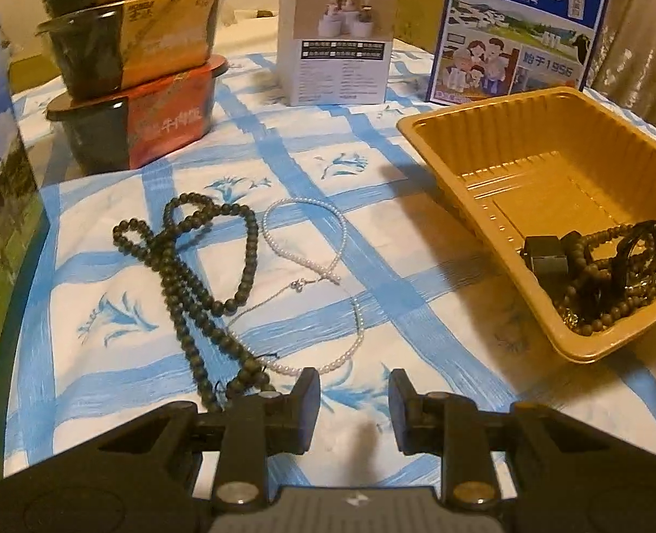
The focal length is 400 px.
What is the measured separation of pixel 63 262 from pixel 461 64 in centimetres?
54.4

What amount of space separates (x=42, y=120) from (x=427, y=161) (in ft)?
1.81

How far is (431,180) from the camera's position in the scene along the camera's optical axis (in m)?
0.38

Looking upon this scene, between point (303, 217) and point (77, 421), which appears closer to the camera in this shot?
point (77, 421)

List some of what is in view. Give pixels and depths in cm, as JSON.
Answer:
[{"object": "beads", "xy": [188, 272], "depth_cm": 25.9}]

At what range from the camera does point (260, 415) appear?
89mm

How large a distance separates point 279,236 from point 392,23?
350 mm

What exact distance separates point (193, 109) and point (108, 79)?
4.27 inches

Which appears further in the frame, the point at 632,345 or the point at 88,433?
the point at 632,345

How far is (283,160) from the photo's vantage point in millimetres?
387

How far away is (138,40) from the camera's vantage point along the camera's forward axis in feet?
0.96

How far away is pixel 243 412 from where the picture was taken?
0.09 m

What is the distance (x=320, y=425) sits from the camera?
18.8 centimetres

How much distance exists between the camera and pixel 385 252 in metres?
0.29

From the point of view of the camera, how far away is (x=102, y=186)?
32.9 centimetres

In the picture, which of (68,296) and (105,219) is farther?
(105,219)

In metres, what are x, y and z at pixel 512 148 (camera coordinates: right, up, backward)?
(0.187, 0.123, -0.372)

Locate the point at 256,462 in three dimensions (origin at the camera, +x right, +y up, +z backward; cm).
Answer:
(-1.4, -3.7, -6.9)
